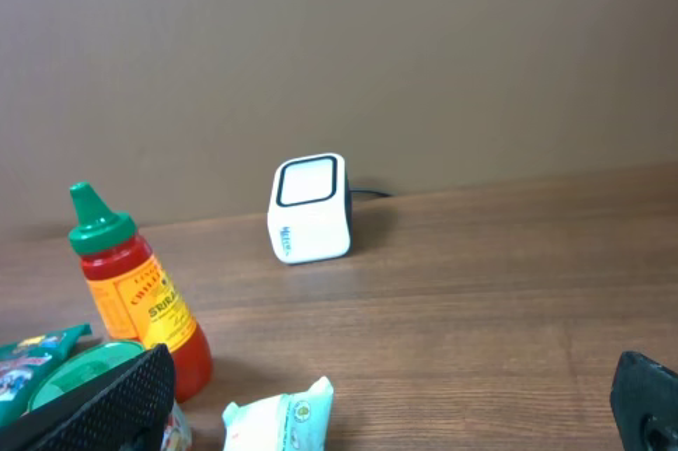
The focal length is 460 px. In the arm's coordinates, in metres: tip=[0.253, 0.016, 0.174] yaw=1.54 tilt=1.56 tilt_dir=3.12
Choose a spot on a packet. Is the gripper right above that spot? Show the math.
Packet: at (275, 426)
Spot straight below the gripper: below the picture
Gap right in the picture ≈ -0.098 m
Gap up in the picture ≈ 0.116 m
Picture right, in the arm's axes = (cos(yaw), sin(yaw)) = (cos(1.54), sin(1.54)) = (0.031, 1.000)
Picture up, in the arm's axes = (-sin(yaw), cos(yaw)) = (-1.000, 0.031)
Move = gap right * picture right + gap up * picture up = -0.098 * (0.031, 1.000) + 0.116 * (-1.000, 0.031) = (-0.119, -0.094) m
Goal = tip + move = (0.253, 0.016) + (-0.119, -0.094) = (0.134, -0.078) m
Length of the move = sqrt((-0.119)^2 + (-0.094)^2) = 0.152 m
Lined up (within 0.02 m)? 0.152 >= 0.02, so no
